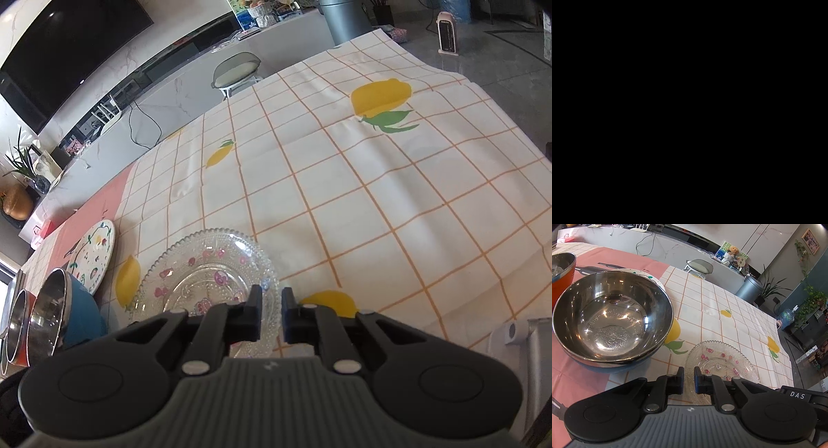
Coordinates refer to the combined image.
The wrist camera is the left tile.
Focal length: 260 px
Q1. For the log: distance between the checked tablecloth at (379,193) and the white painted plate at (93,256)? Give it in centimetres. Round it.
A1. 37

Q2. Of the two, the white painted plate at (93,256) and the spot at (461,265), which is closest to the camera?
A2. spot at (461,265)

Q3. Relative to the camera, is the checked tablecloth at (379,193) nearer than the spot at (415,300)? Answer yes or no.
A3. No.

